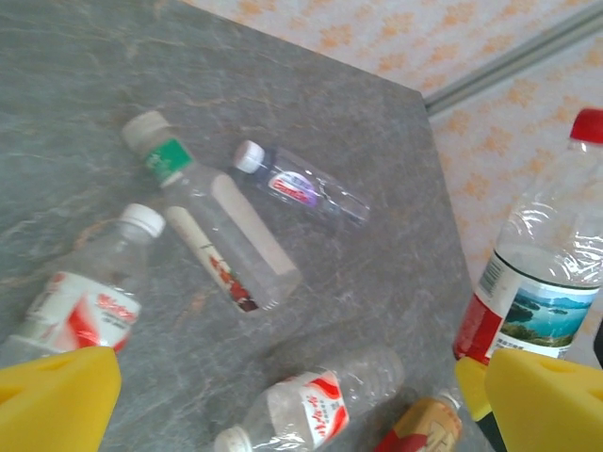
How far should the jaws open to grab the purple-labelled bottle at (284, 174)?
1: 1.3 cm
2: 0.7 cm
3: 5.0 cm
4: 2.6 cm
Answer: 3
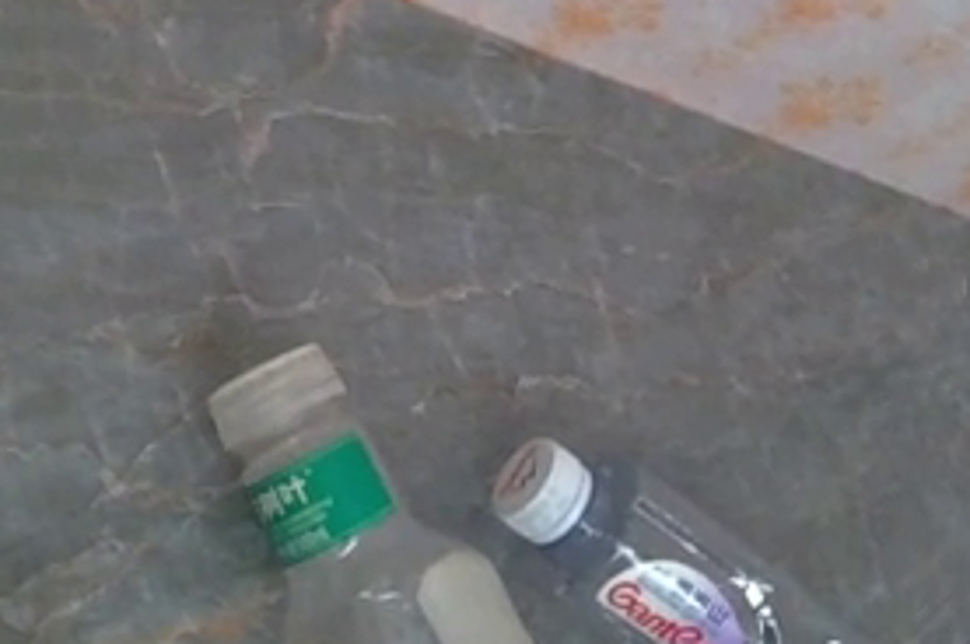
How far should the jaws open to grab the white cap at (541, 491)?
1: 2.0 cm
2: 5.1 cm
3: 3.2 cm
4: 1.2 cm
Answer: 3
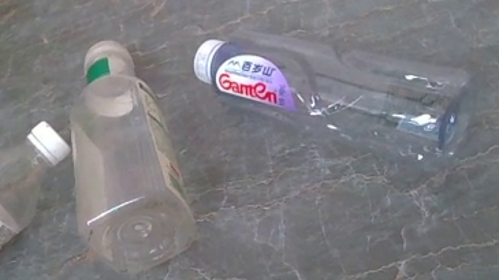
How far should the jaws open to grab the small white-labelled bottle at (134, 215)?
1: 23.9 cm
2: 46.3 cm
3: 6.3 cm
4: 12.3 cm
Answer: 3
